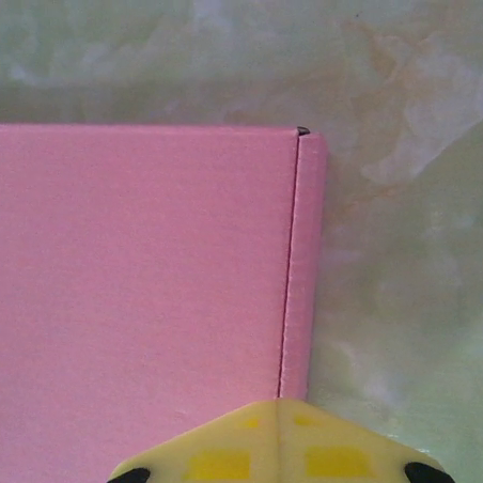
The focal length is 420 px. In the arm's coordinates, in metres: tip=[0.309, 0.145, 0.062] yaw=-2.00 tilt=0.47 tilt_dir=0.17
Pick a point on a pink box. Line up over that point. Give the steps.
Pink box: pixel (120, 278)
Where the gripper would land: (303, 377)
Offset right in the image ~ -0.058 m
Offset up in the image ~ 0.028 m
Image right, in the arm's axes = (cos(yaw), sin(yaw)) = (cos(-2.00), sin(-2.00)) = (-0.416, -0.909)
Image up, in the arm's axes = (-sin(yaw), cos(yaw)) = (0.909, -0.416)
Move = offset right * image right + offset up * image up = -0.058 * (-0.416, -0.909) + 0.028 * (0.909, -0.416) = (0.050, 0.041) m
Target = tip + move = (0.309, 0.145) + (0.050, 0.041) = (0.359, 0.186) m
Distance to move = sqrt(0.050**2 + 0.041**2) = 0.065 m
Lined up before the move (within 0.02 m)? 0.065 >= 0.02, so no
